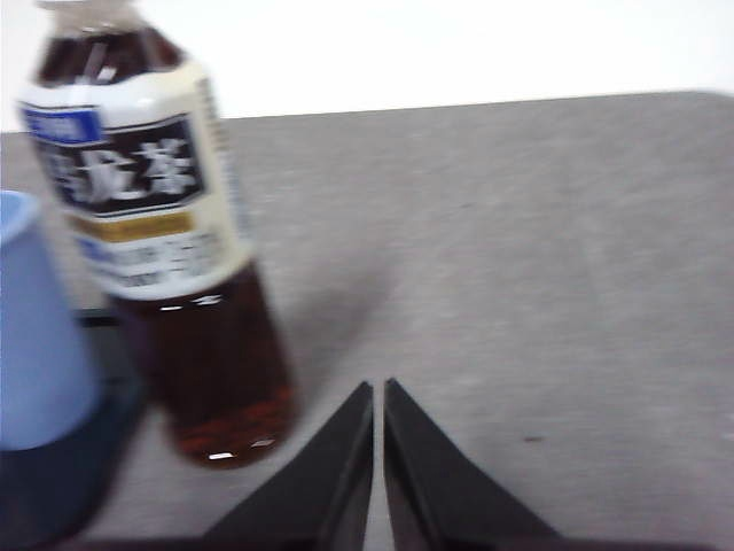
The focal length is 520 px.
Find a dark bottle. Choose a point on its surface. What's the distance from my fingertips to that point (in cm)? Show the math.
Where the fingertips would meet: at (380, 398), depth ≈ 12.3 cm
Dark bottle: at (161, 231), depth ≈ 17.2 cm
Forward = object depth - fingertip depth = 17.2 - 12.3 = 4.9 cm
Right of the fingertips ≈ -7.2 cm
Down from the fingertips ≈ -4.4 cm
Straight-line distance = sqrt(forward^2 + right^2 + down^2) = sqrt(4.9^2 + (-7.2)^2 + (-4.4)^2) = 9.8 cm
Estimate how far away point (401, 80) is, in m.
0.662
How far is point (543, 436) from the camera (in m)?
0.248
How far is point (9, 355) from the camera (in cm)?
22.3
